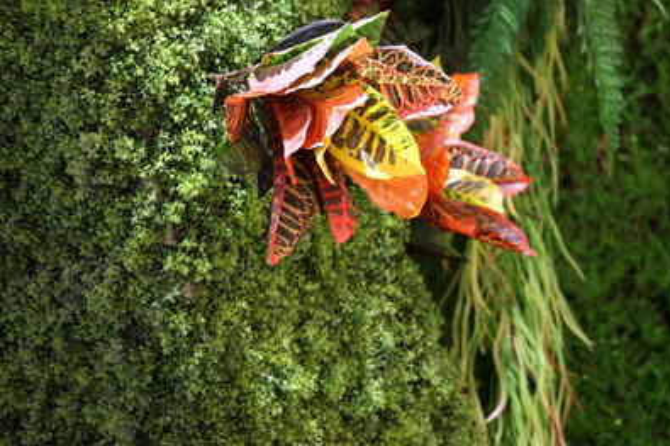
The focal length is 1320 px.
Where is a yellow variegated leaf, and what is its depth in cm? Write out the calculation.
Pixel: (375, 141)
Edge pixels: (346, 116), (421, 173)
Apparent span = sqrt((421 - 346)^2 + (173 - 116)^2) = 94 px
Physical span ≈ 10.4 cm
Distance from the camera = focal length * physical span / apparent span = 1320 * 10.4 / 94 = 146.0 cm
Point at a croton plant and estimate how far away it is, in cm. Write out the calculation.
Pixel: (362, 138)
Edge pixels: (216, 87), (518, 192)
Apparent span = sqrt((518 - 216)^2 + (192 - 87)^2) = 320 px
Physical span ≈ 35.7 cm
Distance from the camera = focal length * physical span / apparent span = 1320 * 35.7 / 320 = 147.3 cm
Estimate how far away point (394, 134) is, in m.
1.450
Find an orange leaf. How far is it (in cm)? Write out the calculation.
Pixel: (289, 202)
Edge pixels: (272, 119), (289, 253)
Apparent span = sqrt((289 - 272)^2 + (253 - 119)^2) = 135 px
Physical span ≈ 15.0 cm
Distance from the camera = focal length * physical span / apparent span = 1320 * 15.0 / 135 = 146.7 cm
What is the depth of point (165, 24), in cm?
153.8
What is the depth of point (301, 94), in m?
1.463
